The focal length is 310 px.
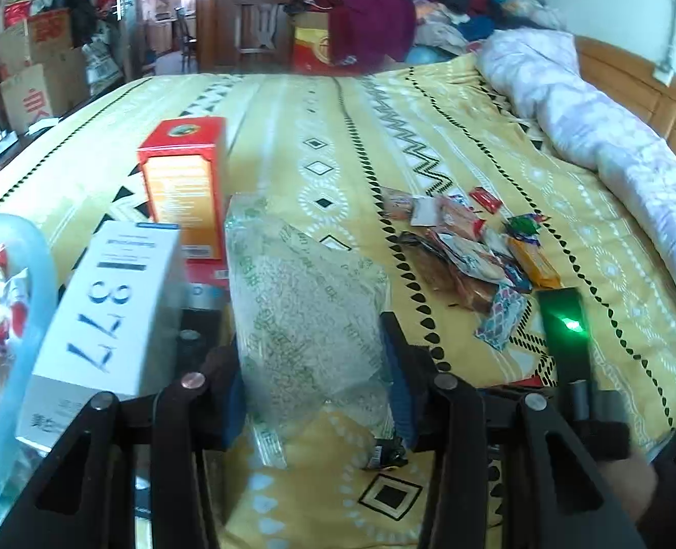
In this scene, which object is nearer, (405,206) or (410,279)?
(410,279)

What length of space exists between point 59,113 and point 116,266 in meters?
1.582

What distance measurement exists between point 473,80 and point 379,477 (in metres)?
1.348

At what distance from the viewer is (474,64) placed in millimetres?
990

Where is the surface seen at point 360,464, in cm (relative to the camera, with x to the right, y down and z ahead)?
(2.1, 15.4, 22.0)

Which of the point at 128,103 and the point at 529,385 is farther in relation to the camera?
the point at 128,103

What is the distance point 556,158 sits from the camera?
2.176 ft

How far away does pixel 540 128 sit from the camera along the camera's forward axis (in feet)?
2.430

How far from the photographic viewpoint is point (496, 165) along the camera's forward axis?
628 mm

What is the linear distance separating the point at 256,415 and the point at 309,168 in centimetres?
47.8

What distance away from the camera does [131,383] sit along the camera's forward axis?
0.110m

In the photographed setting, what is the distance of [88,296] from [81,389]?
56 millimetres

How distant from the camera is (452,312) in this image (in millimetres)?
348

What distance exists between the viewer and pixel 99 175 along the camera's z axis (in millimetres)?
420

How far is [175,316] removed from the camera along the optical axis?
0.187 metres

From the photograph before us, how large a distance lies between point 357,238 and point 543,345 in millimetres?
284

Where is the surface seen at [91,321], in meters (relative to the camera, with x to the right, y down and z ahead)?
(-0.124, 0.028, 0.122)

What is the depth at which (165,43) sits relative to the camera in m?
3.067

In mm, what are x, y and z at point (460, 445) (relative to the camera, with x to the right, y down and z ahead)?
(27, 37, 57)

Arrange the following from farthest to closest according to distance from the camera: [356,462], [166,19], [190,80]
[166,19]
[190,80]
[356,462]

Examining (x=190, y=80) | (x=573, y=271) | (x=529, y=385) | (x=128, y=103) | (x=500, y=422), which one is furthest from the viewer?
(x=190, y=80)

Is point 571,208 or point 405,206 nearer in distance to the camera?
point 405,206

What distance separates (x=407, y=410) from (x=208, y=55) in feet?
7.142
